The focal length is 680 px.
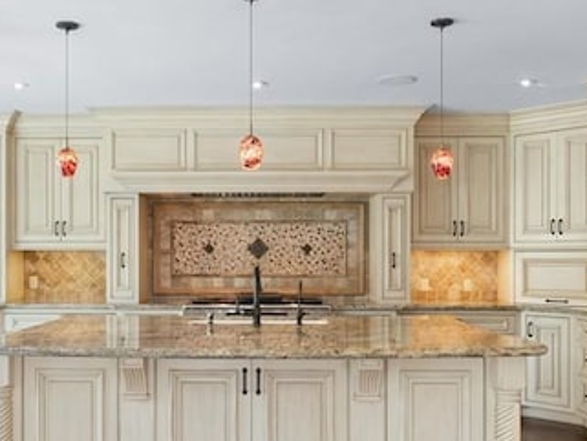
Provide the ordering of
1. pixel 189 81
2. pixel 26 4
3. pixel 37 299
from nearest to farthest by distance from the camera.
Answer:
pixel 26 4, pixel 189 81, pixel 37 299

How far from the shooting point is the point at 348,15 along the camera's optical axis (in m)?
3.71

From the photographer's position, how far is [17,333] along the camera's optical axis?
10.9 feet

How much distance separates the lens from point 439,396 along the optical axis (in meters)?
3.31

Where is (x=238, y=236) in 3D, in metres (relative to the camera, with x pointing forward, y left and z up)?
(6.44, 0.53, -0.16)

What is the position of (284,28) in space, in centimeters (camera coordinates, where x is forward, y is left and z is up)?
(389, 6, 107)

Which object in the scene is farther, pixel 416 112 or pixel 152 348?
pixel 416 112

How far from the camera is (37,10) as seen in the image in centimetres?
354

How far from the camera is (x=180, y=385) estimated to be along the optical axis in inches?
129

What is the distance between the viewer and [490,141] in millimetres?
6194

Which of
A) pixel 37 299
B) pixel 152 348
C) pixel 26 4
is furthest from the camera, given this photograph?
pixel 37 299

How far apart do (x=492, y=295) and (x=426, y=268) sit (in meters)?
0.65

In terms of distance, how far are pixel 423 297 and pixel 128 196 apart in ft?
9.43

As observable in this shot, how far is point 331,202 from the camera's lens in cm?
641

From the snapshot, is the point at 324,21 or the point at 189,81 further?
the point at 189,81

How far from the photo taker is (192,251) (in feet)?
21.0

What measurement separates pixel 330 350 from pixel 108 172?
11.3 ft

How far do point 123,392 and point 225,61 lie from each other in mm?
2294

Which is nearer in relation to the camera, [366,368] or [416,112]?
[366,368]

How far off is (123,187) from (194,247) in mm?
980

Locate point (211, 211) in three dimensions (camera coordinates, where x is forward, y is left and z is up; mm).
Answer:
(6416, 787, 82)

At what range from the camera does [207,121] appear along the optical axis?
5808mm

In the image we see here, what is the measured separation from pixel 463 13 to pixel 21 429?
10.2 ft
